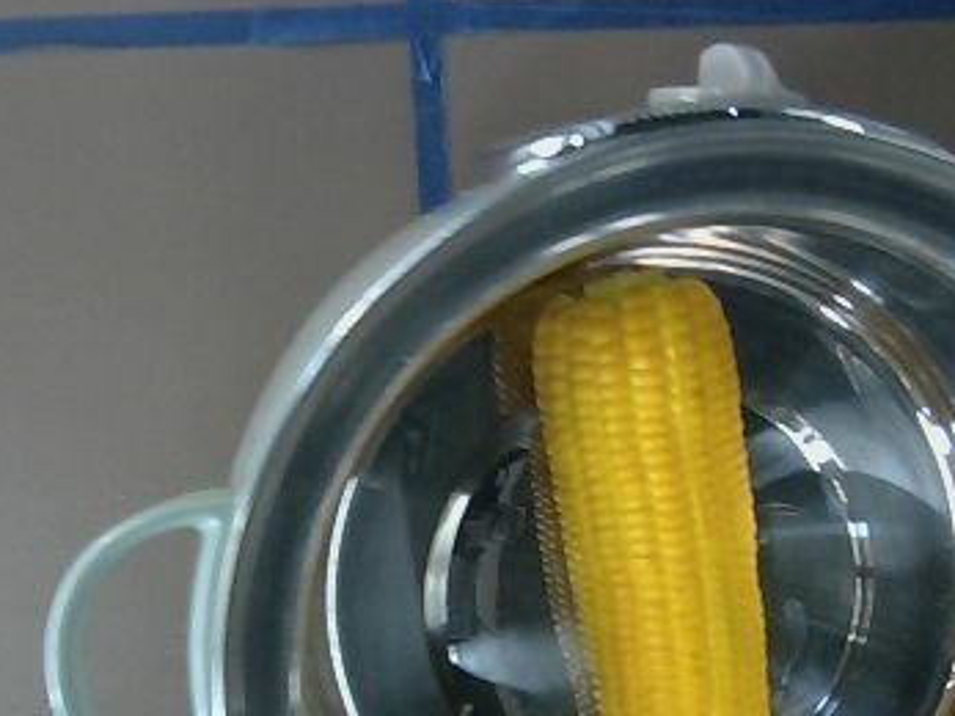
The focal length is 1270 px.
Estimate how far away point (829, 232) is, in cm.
28.8
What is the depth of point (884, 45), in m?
0.40
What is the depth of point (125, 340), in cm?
38.3
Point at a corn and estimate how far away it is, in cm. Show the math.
Position in the image: (634, 362)
Endpoints: (573, 616), (759, 596)
Size in pixels = √((759 − 573)² + (616 − 596)²) = 187 px
Real size ≈ 4.8 cm
Depth = focal length × real size ÷ size in pixels = 1270 × 4.8 ÷ 187 = 32.6 cm
